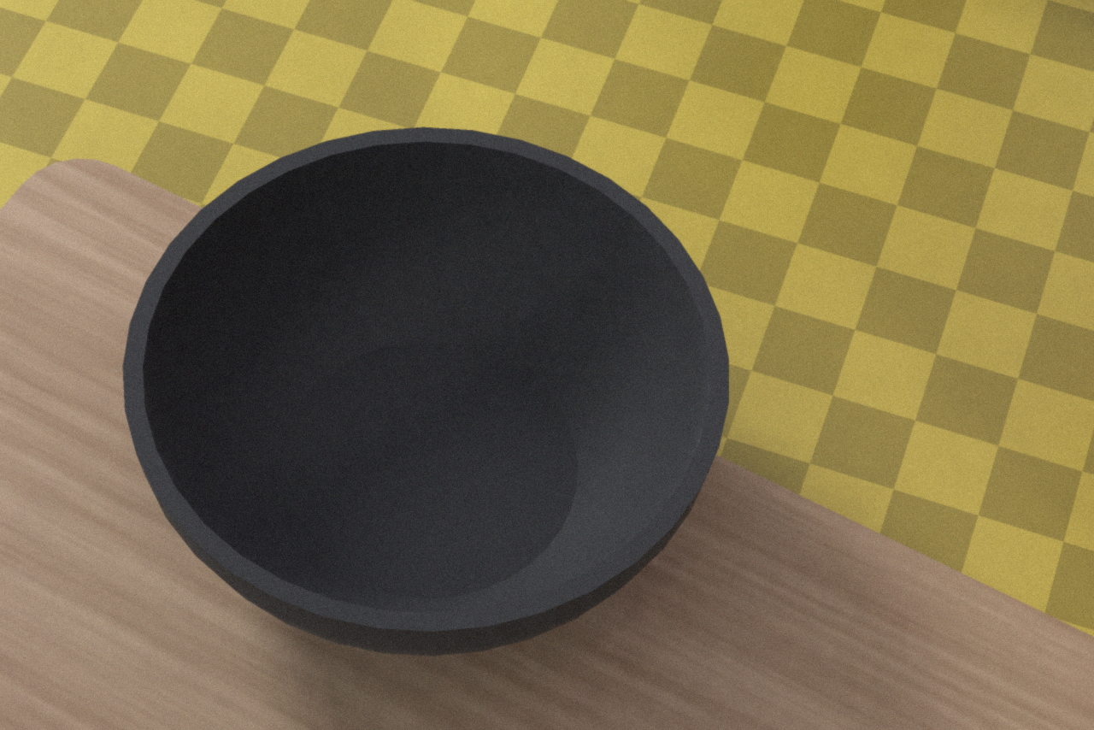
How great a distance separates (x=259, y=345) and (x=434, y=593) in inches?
2.02

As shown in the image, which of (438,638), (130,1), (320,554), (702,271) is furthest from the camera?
(130,1)

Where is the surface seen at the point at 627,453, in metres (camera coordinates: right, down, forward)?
(0.013, 0.014, 0.418)

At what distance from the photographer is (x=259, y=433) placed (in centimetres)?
42.1

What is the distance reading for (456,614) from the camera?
0.373m

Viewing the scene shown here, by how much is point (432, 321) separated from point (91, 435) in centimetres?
5.9

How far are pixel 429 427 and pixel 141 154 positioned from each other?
3.09 inches

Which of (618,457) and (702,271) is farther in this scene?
(702,271)

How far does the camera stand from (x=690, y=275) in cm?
40.8

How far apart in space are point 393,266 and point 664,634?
7.7 centimetres

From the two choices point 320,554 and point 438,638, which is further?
point 320,554

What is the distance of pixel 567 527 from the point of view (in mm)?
415

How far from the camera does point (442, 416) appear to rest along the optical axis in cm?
42.7

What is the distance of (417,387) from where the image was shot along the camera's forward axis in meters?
0.430

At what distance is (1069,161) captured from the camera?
468 millimetres

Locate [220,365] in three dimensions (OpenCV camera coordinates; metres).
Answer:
(-0.052, 0.000, 0.419)

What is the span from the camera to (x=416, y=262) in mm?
434
